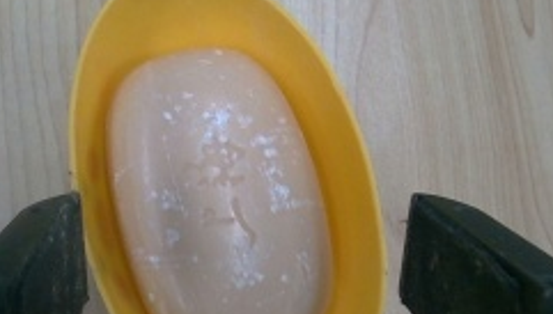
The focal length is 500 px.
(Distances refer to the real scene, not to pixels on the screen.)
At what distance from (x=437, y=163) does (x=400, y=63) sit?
0.042 m

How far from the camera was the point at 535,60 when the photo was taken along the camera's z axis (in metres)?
0.215

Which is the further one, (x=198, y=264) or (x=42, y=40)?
(x=42, y=40)

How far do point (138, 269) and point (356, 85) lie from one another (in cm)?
12.0

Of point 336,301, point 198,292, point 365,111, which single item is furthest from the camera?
point 365,111

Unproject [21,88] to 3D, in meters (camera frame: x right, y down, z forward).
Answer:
(-0.096, -0.026, 0.178)

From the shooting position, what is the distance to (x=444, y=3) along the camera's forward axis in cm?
21.5

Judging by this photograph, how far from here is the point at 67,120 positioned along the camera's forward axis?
0.179 metres

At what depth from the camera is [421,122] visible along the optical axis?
201 millimetres

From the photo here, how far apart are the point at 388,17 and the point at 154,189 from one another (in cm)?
13.3

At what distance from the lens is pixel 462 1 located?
0.216 m

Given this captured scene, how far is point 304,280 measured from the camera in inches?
4.96

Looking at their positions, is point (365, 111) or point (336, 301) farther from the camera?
point (365, 111)

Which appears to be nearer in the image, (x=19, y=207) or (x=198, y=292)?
(x=198, y=292)

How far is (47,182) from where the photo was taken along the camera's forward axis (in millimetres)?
172

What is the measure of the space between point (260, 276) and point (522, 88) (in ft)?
0.480

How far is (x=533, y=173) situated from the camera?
0.668ft

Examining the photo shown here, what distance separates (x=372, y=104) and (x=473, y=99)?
4.0 cm

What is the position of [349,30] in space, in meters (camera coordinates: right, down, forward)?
(0.028, -0.049, 0.205)

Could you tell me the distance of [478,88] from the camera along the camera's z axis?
0.684ft

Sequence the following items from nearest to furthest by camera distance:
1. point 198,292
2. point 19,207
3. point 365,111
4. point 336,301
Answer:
point 198,292
point 336,301
point 19,207
point 365,111

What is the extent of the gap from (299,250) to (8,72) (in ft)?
0.437

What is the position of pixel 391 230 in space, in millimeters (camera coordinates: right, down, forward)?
(42, 28, 191)
